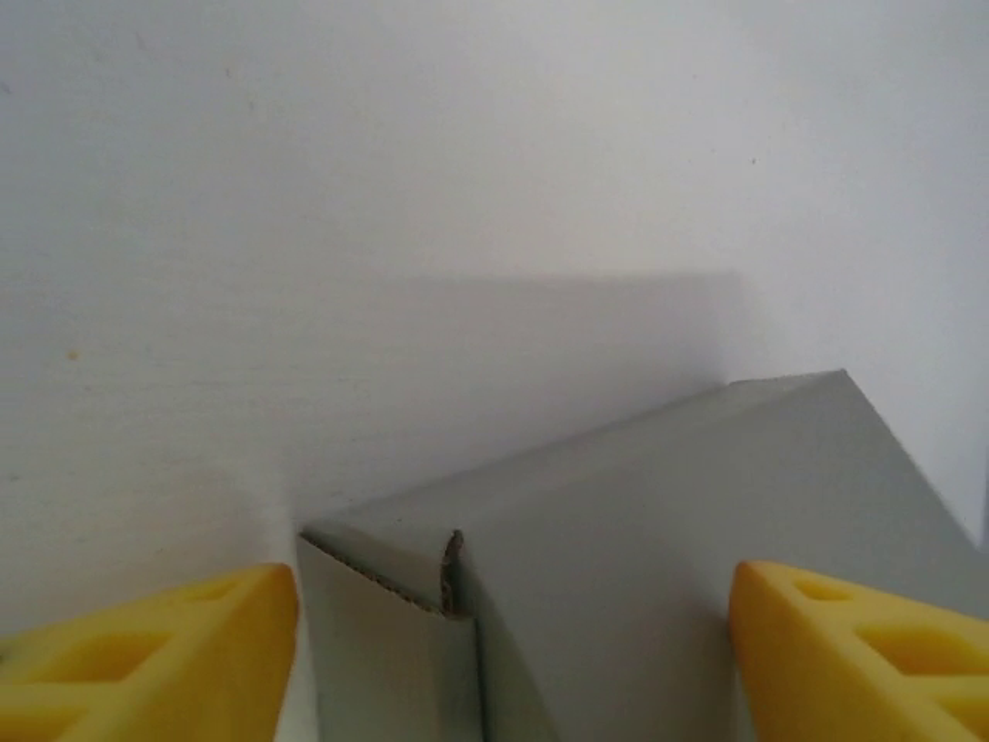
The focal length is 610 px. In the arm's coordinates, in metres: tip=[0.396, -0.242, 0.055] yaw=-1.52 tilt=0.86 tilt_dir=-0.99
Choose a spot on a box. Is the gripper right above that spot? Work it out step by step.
Box: at (649, 526)
Going straight down, the gripper lands at: (502, 595)
Error right in the image ≈ 0.019 m
Error up in the image ≈ 0.009 m
Image right, in the arm's axes = (cos(yaw), sin(yaw)) = (cos(-1.52), sin(-1.52)) = (0.051, -0.999)
Image up, in the arm's axes = (-sin(yaw), cos(yaw)) = (0.999, 0.051)
Move = error right × image right + error up × image up = 0.019 × (0.051, -0.999) + 0.009 × (0.999, 0.051) = (0.010, -0.019) m
Goal = tip + move = (0.396, -0.242) + (0.010, -0.019) = (0.406, -0.261) m
Distance to move = √(0.010² + (-0.019)²) = 0.021 m
Lined up (within 0.02 m)? 0.021 ≥ 0.02, so no
